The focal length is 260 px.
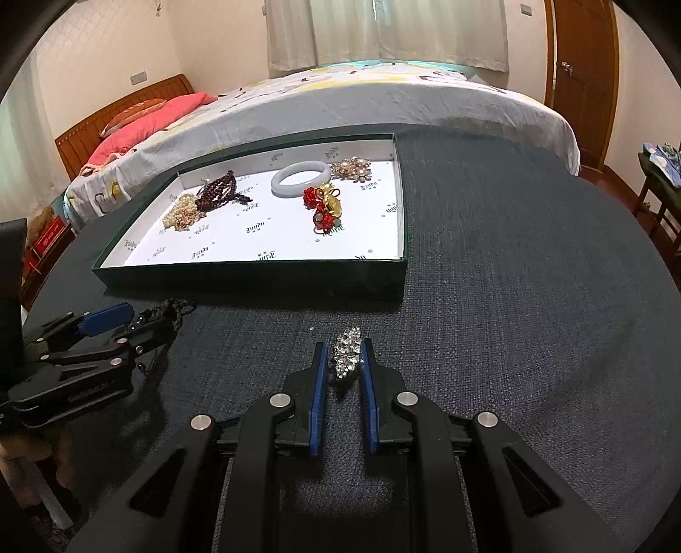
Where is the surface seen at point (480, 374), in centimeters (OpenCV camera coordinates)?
(7.4, 4.8, 12.1)

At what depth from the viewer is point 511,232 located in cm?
18.9

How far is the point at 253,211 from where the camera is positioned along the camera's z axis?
0.25 metres

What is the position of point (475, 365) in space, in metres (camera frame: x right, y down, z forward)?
(0.072, 0.044, 0.125)

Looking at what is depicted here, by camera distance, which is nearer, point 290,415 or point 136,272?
point 290,415

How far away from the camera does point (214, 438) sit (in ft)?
0.20

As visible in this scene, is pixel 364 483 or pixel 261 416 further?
pixel 364 483

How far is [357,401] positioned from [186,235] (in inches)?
9.81

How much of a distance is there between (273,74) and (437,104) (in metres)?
1.76

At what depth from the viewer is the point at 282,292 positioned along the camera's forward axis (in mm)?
168

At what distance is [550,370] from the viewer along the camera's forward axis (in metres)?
0.11

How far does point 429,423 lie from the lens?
0.216 feet

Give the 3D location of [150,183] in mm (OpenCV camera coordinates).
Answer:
(-499, -264, 500)

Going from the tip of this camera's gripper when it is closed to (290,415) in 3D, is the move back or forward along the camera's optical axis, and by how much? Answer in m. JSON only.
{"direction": "back", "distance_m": 0.055}

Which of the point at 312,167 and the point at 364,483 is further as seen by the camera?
the point at 312,167

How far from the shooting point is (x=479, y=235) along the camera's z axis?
19.0 cm

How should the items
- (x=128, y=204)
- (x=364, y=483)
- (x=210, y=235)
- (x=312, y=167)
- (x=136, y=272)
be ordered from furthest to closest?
(x=128, y=204) → (x=312, y=167) → (x=210, y=235) → (x=136, y=272) → (x=364, y=483)

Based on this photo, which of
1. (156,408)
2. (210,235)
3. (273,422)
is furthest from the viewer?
(210,235)

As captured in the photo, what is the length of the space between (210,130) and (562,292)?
2.394ft

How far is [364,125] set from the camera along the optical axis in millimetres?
431

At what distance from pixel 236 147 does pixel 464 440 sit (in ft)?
2.03

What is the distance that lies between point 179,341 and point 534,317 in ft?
0.81

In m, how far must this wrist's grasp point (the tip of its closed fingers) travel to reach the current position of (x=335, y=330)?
0.03

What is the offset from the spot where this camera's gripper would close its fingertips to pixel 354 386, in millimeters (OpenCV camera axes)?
(5, 16, 1)

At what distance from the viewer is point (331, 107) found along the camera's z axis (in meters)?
0.44

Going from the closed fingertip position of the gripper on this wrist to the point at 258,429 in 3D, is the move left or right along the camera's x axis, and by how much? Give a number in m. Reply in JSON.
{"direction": "left", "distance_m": 0.026}

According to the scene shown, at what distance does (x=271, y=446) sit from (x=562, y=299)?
7.74 inches
